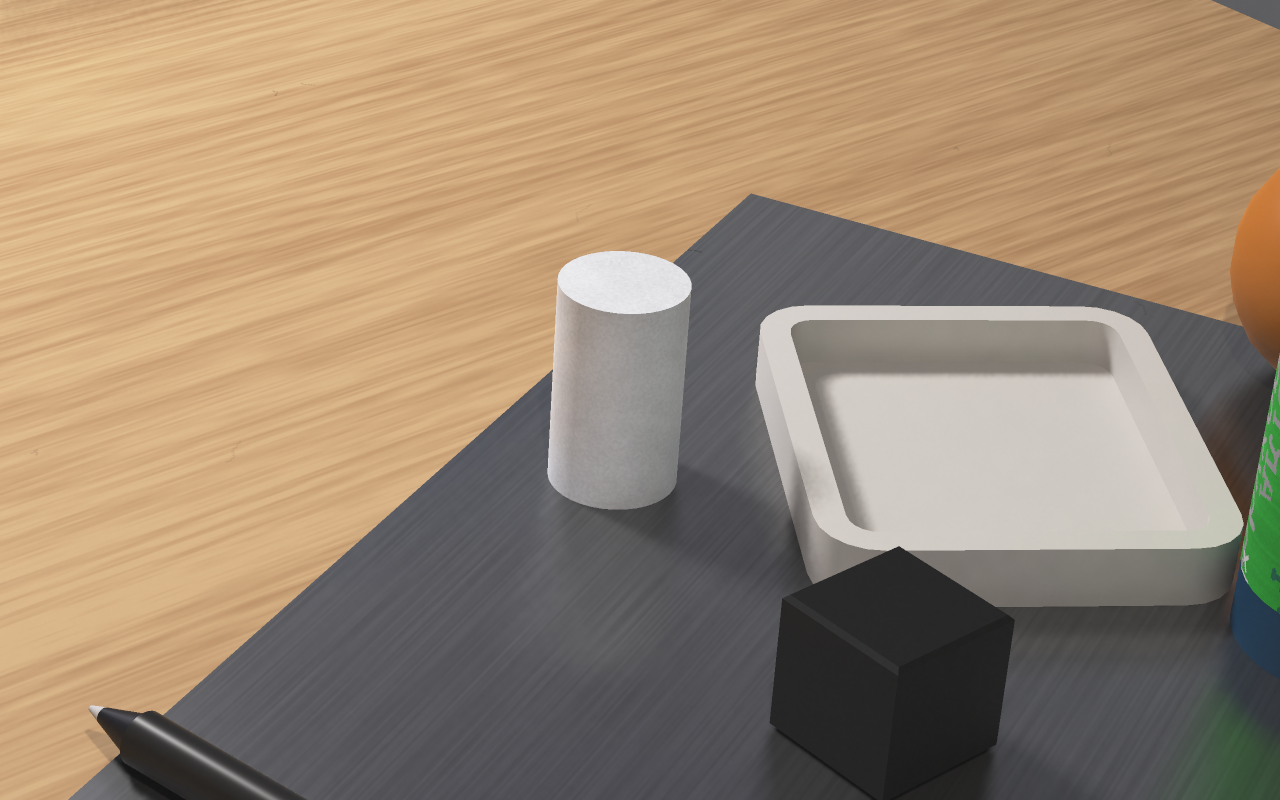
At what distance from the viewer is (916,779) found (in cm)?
58.7

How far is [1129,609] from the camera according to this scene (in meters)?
0.649

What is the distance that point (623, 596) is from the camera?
642 millimetres

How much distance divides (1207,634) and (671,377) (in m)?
0.129

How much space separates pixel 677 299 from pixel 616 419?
30mm

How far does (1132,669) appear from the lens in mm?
629

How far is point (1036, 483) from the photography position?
68.7cm

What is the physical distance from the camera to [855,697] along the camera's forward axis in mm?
579

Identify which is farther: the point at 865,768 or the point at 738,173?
the point at 738,173

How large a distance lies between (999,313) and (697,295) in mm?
80

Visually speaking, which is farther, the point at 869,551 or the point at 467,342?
the point at 467,342

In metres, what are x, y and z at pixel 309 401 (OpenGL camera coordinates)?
(-0.079, 0.000, -0.710)

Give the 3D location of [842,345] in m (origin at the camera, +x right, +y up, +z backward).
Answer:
(0.049, 0.013, -0.729)

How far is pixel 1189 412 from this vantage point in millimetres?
726

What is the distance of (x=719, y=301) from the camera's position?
0.761 m

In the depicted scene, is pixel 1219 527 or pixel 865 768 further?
pixel 1219 527

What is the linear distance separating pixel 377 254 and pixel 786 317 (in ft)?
0.388
